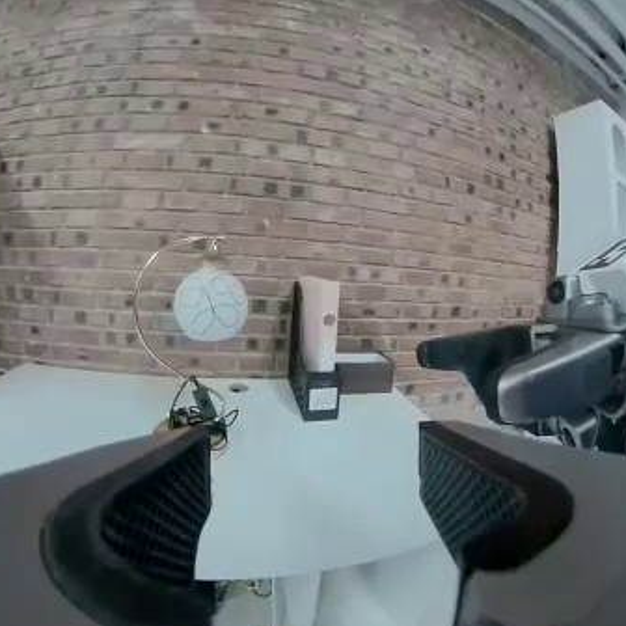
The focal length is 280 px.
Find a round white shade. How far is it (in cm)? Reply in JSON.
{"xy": [209, 297], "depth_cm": 43.5}
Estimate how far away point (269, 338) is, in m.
0.840
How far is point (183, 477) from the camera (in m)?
0.068
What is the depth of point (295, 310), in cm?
79.2
